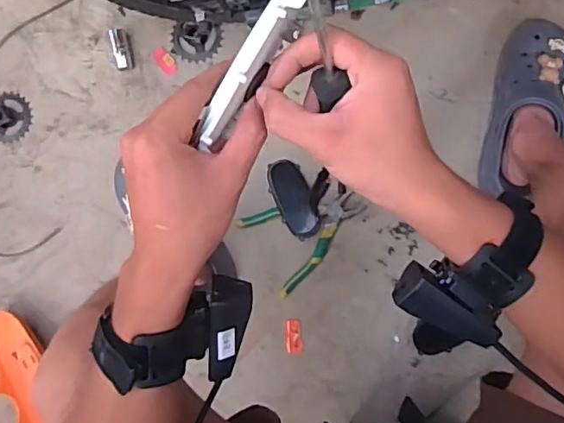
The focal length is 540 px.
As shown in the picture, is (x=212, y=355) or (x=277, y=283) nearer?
(x=212, y=355)

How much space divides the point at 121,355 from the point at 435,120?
639 mm

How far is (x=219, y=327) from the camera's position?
0.366 meters

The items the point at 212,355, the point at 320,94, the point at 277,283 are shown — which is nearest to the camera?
the point at 320,94

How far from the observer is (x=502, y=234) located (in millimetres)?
316

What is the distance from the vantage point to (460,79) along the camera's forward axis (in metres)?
0.819

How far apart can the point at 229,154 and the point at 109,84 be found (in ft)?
2.116

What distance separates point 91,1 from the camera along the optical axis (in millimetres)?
892

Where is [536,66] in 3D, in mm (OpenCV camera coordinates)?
(361, -207, 743)

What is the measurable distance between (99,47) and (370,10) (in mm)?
455

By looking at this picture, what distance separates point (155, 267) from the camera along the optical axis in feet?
1.066

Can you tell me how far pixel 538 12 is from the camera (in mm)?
814

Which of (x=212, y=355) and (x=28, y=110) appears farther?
(x=28, y=110)

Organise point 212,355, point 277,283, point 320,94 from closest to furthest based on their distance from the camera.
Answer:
point 320,94
point 212,355
point 277,283

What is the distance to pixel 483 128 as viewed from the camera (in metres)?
0.812

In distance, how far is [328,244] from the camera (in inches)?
33.02

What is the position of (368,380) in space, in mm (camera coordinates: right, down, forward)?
(135, 261, 860)

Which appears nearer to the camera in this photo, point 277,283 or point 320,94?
point 320,94

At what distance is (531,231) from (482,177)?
1.670ft

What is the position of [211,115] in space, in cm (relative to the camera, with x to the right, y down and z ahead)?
(-4.4, -6.0, 32.9)

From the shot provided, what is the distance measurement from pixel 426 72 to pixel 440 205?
0.576 metres

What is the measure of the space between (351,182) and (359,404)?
2.054 ft

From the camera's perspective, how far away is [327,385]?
2.815ft
